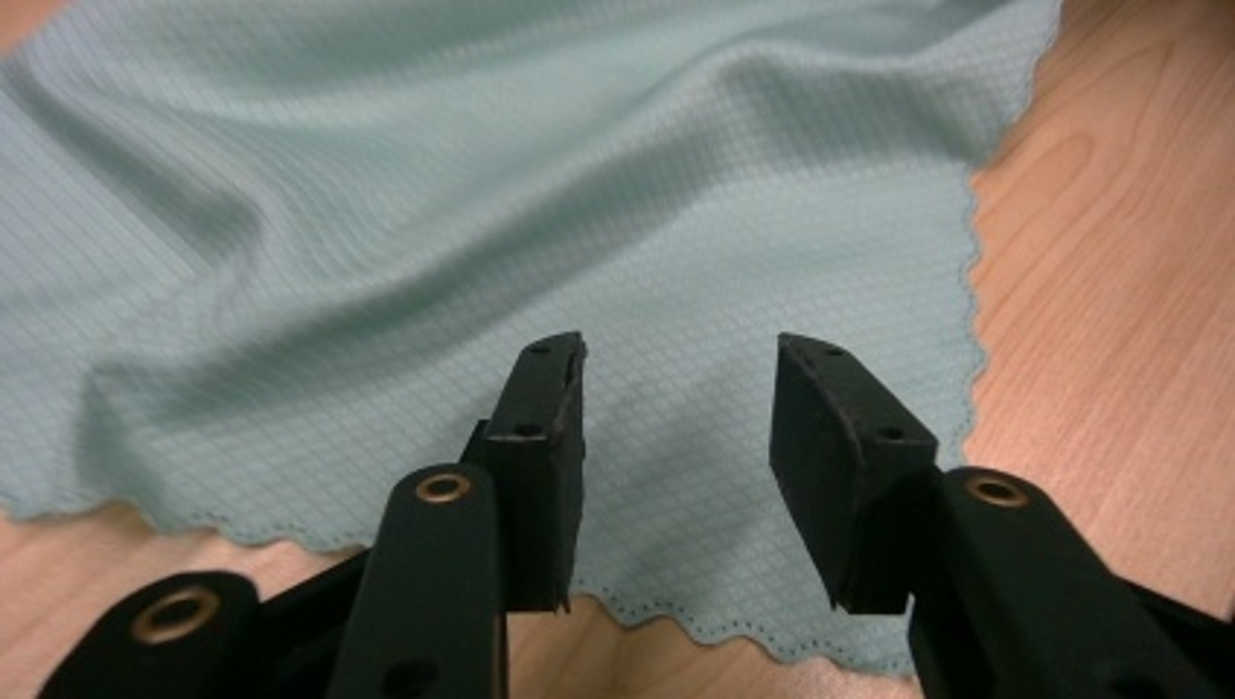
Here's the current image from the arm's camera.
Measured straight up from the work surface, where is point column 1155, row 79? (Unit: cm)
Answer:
Roughly 0.0cm.
